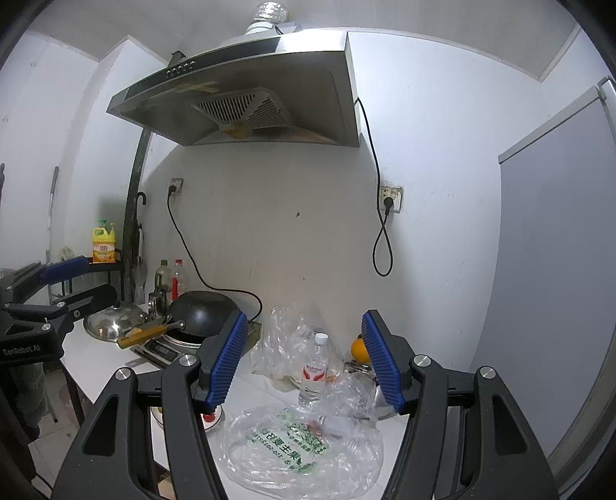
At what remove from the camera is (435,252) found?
0.761 m

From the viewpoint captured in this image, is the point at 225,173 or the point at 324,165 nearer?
the point at 324,165

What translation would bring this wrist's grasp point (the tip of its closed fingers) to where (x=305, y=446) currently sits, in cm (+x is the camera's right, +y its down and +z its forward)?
(0.0, 39.5, 26.2)

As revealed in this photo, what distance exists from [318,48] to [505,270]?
2.290 feet

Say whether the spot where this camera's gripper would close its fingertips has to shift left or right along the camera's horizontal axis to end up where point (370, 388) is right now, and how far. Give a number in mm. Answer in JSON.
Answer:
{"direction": "right", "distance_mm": 155}

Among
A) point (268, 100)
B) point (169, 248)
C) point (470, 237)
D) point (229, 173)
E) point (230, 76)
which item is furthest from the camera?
point (169, 248)

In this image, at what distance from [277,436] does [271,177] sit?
880mm

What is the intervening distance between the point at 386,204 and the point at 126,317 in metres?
1.089

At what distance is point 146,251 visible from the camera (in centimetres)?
111.3

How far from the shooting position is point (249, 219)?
943 millimetres

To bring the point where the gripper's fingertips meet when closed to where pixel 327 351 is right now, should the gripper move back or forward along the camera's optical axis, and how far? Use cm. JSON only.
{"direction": "forward", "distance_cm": 41.0}

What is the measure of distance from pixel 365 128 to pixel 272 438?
3.406ft

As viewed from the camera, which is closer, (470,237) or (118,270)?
(470,237)

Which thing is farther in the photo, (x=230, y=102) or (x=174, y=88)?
(x=230, y=102)

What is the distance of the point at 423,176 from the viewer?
2.515 ft

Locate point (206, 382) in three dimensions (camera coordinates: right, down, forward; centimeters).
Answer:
(-3.0, 4.1, 6.0)

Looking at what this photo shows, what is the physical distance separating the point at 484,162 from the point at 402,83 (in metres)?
0.480

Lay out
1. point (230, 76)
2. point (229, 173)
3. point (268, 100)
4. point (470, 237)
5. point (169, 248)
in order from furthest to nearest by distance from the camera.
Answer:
point (169, 248) > point (229, 173) > point (470, 237) > point (268, 100) > point (230, 76)

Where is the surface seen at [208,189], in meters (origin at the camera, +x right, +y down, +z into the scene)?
(-0.441, -0.281, 0.997)

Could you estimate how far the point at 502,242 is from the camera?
501 mm

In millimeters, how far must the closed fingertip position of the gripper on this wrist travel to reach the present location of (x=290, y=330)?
553

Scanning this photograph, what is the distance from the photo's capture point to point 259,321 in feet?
3.074

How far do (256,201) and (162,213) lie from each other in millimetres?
569

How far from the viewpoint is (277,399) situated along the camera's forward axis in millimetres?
563

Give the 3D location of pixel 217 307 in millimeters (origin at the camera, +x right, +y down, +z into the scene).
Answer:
(-299, 192, 756)

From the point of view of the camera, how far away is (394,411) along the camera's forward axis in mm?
526

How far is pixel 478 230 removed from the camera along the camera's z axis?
71.2 centimetres
